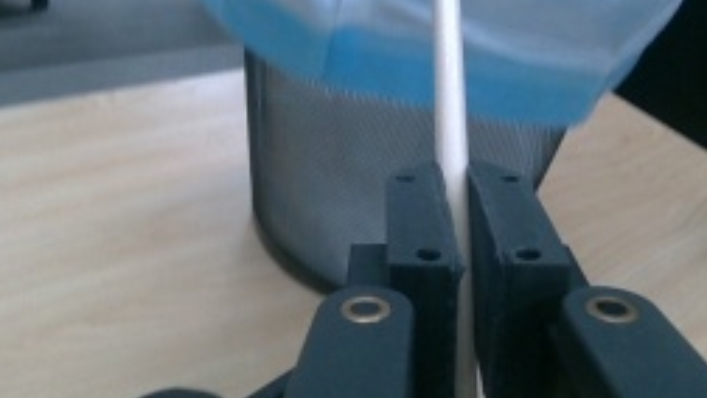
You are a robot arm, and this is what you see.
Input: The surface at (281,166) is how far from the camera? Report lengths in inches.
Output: 13.9
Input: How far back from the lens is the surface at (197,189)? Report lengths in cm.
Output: 45.6
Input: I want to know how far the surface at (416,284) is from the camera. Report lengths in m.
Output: 0.080
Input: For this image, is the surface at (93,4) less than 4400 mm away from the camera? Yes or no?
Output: yes
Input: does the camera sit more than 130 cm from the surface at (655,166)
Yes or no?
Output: no
